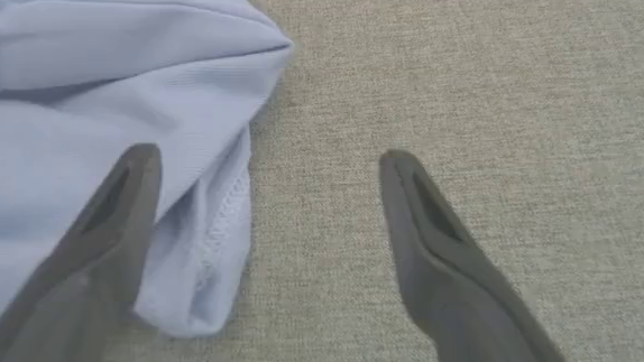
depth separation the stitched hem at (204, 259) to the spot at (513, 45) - 4.6 centimetres
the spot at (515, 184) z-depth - 18.8 centimetres
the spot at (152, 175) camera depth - 9.7 centimetres
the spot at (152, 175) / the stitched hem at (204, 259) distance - 7.6 centimetres
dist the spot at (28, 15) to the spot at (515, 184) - 16.3 centimetres
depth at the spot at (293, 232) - 18.6 centimetres
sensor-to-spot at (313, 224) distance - 18.6 centimetres
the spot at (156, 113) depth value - 17.0 centimetres
